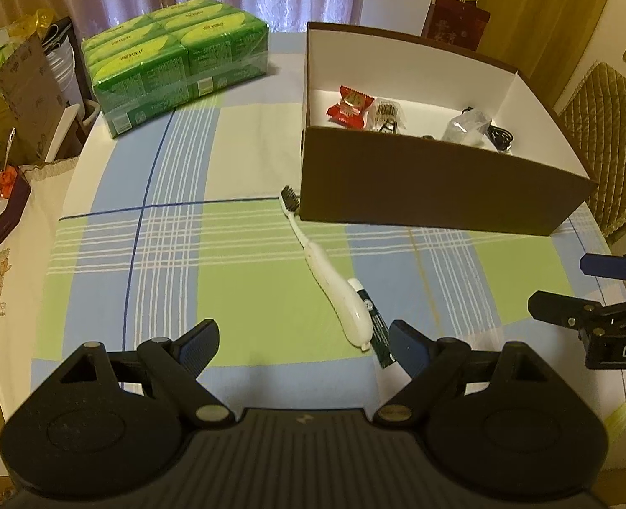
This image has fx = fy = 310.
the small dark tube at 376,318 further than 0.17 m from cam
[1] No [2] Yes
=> 2
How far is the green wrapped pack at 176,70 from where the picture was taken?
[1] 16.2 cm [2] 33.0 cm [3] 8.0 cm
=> 2
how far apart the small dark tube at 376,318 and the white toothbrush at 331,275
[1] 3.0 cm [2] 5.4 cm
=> 2
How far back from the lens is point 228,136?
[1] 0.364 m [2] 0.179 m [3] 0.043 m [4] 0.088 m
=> 1
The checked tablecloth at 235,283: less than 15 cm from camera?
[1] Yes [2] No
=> 2
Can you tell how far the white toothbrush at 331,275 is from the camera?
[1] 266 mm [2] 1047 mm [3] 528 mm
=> 1
